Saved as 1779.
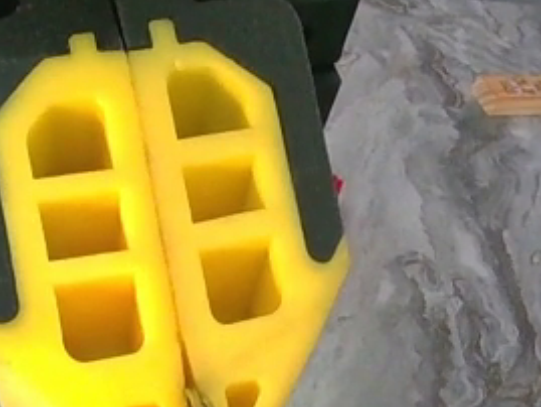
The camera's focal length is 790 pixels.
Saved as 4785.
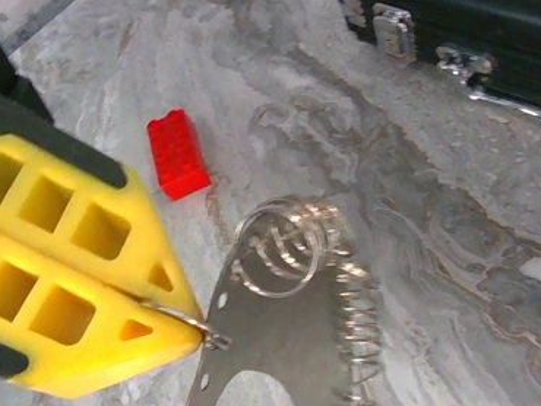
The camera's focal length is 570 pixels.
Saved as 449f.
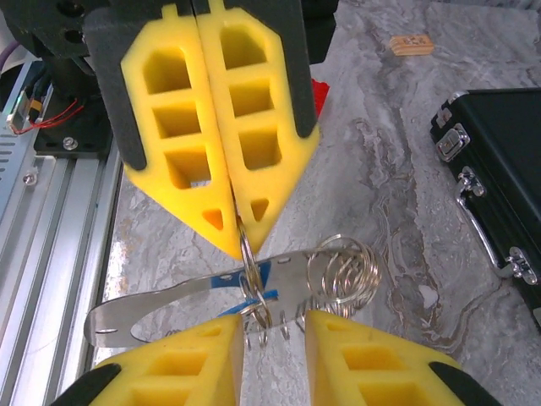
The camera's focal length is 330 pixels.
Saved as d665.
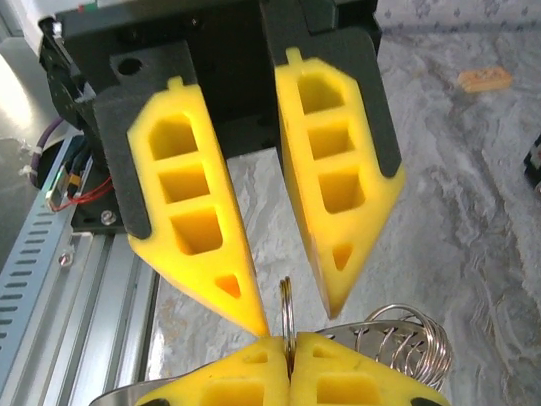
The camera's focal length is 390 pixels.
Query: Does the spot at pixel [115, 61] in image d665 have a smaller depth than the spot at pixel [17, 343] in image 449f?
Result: Yes
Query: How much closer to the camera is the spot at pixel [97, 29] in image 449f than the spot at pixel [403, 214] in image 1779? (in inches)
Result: 15.2
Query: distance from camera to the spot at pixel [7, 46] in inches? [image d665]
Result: 23.6
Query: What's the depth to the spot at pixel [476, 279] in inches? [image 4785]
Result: 11.9
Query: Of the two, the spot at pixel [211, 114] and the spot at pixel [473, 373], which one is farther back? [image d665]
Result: spot at pixel [473, 373]
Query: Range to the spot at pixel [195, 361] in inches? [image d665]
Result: 11.2
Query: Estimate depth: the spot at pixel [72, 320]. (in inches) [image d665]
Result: 12.2
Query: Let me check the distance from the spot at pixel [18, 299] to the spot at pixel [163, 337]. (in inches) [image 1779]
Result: 0.7
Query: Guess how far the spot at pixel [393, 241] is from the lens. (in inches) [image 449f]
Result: 13.2
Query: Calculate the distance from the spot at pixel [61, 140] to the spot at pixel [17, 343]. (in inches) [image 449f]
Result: 7.6
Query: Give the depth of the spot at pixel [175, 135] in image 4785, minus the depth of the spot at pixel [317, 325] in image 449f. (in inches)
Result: 12.8
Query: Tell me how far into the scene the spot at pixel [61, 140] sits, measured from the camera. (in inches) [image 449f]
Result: 13.2
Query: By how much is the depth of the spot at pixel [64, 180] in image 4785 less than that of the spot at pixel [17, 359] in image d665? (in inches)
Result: 6.7
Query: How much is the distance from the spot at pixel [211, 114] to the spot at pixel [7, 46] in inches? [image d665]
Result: 24.8
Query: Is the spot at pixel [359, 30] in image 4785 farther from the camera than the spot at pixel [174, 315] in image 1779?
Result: Yes
